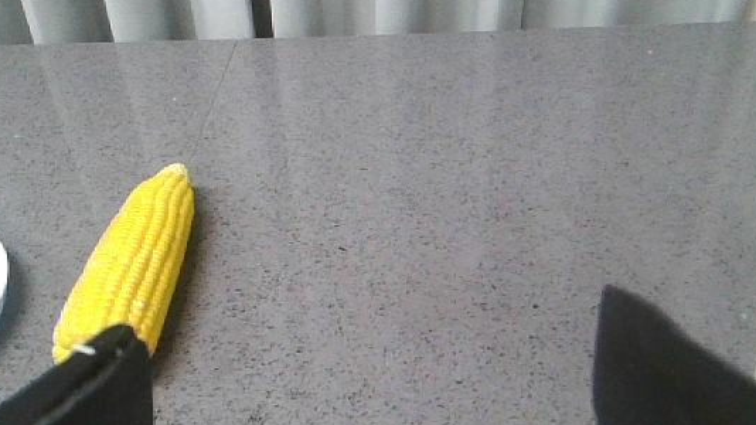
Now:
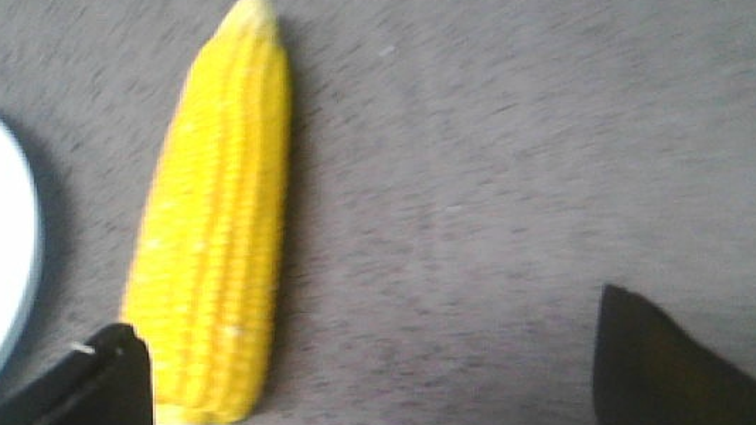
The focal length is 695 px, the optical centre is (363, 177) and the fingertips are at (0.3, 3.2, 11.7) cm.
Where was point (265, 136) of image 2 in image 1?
[176, 221]
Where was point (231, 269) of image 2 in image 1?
[145, 276]
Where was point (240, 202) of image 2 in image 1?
[155, 246]
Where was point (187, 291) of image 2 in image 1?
[115, 280]
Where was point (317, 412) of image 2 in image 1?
[189, 384]
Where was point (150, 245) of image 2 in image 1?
[93, 265]
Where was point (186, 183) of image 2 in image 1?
[122, 233]
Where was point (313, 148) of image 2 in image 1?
[207, 249]
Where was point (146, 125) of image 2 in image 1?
[90, 243]
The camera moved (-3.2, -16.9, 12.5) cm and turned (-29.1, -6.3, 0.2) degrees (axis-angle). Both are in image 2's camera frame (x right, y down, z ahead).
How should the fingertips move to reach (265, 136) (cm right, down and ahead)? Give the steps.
Same point in image 1: (176, 221)
Lens distortion: small
Without the rotation = (176, 221) rotated by (29.1, 6.3, -0.2) degrees = (242, -150)
Shift in y = -150 - 136 = -286 px
Pixels from centre = -150 - 177 = -327 px
Depth = (focal length * move down - pixels from centre * move ahead) / shift = (695 * (-16.9) - (-327) * 12.5) / (-286) = (-11745.5 - (-4087.5)) / (-286) = -7658 / (-286) = 26.8 cm
Right of the camera = (x - centre x) * depth / focal length = (265 - 363) * 26.8 / 695 = -3.8 cm
Down from the camera = (y - centre y) * depth / focal length = (136 - 177) * 26.8 / 695 = -1.6 cm
From the fingertips = (right, down, depth) - fingertips = (-3.8, -1.6, 26.8) - (0.3, 3.2, 11.7) = (-4.1, -4.8, 15.1) cm
Between the fingers? no
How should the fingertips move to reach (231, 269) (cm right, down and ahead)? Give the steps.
Same point in image 1: (145, 276)
Lens distortion: small
Without the rotation = (145, 276) rotated by (29.1, 6.3, -0.2) degrees = (217, -87)
Shift in y = -87 - 269 = -356 px
Pixels from centre = -87 - 177 = -264 px
Depth = (focal length * move down - pixels from centre * move ahead) / shift = (695 * (-16.9) - (-264) * 12.5) / (-356) = (-11745.5 - (-3300)) / (-356) = -8445.5 / (-356) = 23.7 cm
Right of the camera = (x - centre x) * depth / focal length = (231 - 363) * 23.7 / 695 = -4.5 cm
Down from the camera = (y - centre y) * depth / focal length = (269 - 177) * 23.7 / 695 = 3.1 cm
From the fingertips = (right, down, depth) - fingertips = (-4.5, 3.1, 23.7) - (0.3, 3.2, 11.7) = (-4.8, -0.1, 12.0) cm
Between the fingers? no
